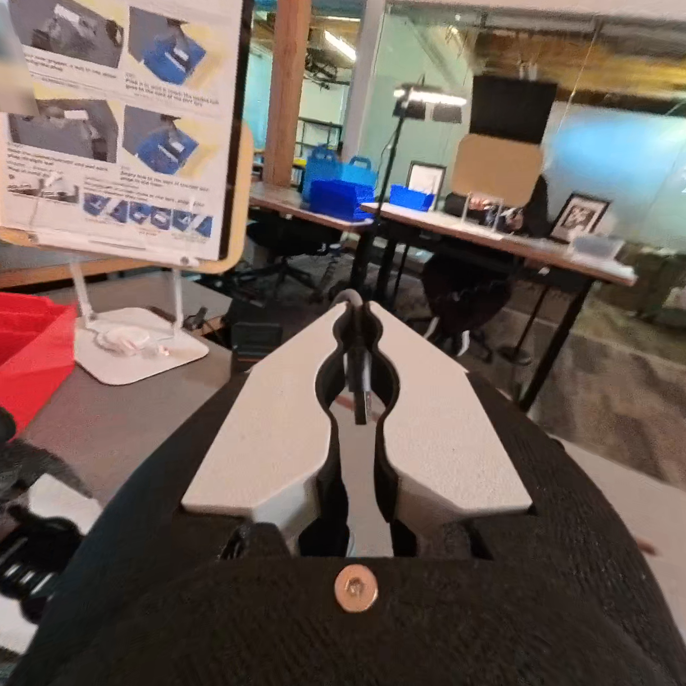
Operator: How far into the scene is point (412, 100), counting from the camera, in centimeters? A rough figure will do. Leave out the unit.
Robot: 147
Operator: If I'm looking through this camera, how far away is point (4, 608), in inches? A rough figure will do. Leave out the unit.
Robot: 10
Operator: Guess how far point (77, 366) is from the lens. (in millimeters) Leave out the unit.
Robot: 550
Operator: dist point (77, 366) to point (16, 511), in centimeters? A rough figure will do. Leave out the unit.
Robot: 31
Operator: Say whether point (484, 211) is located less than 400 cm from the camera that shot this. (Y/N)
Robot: Y.
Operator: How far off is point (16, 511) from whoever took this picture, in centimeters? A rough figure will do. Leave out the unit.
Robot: 29
